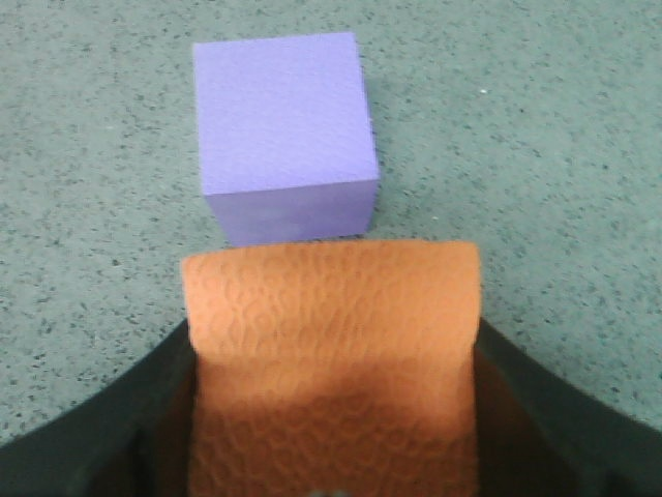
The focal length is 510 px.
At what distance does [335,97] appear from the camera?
18.0 cm

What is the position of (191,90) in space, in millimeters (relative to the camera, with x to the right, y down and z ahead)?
(-68, -66, 249)

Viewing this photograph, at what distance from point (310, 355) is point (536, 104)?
0.674 ft

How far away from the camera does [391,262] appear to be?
9.8 centimetres

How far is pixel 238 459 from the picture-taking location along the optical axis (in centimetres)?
9.1

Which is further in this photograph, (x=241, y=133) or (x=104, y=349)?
(x=104, y=349)

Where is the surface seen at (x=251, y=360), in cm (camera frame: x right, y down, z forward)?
(-1.5, 2.5, 9.4)

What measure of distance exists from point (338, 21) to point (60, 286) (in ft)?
0.600

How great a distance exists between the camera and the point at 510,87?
25.3cm

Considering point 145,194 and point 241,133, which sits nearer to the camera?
point 241,133

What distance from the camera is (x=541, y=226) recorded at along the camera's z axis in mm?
230

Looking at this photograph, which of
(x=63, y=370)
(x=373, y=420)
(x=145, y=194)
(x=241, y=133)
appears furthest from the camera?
(x=145, y=194)

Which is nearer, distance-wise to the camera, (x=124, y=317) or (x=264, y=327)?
(x=264, y=327)

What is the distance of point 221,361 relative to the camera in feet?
0.308

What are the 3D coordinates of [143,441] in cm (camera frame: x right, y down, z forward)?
(-2.6, 3.0, 7.2)

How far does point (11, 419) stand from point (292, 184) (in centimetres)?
14.5

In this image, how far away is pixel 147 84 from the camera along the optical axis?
0.817 ft

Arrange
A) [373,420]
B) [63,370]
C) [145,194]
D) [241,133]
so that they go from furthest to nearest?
[145,194], [63,370], [241,133], [373,420]

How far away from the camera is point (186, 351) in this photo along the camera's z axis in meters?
0.094

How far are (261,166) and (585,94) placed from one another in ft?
0.578

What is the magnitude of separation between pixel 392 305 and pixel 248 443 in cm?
3.6

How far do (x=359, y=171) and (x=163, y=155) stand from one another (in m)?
0.110

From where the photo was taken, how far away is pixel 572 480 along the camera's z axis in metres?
0.064
